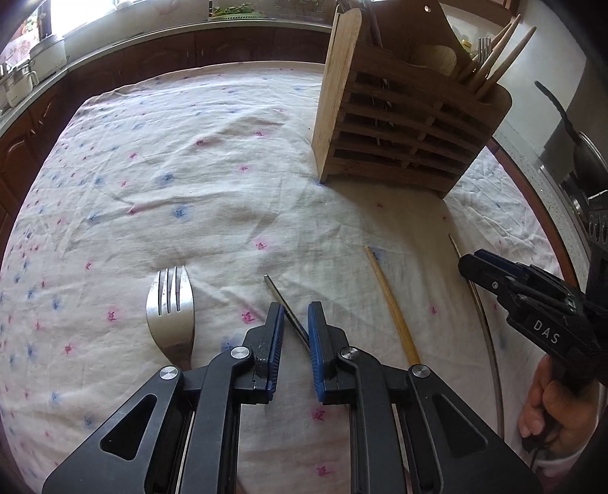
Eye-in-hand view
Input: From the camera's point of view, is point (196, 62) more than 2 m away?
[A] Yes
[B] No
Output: B
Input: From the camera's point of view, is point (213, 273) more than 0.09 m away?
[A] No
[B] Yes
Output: B
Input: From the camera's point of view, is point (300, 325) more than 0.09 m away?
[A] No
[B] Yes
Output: B
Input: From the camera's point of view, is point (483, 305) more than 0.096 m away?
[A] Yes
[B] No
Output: A
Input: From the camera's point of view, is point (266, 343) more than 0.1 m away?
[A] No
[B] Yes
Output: A
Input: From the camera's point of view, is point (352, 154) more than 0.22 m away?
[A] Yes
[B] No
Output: B
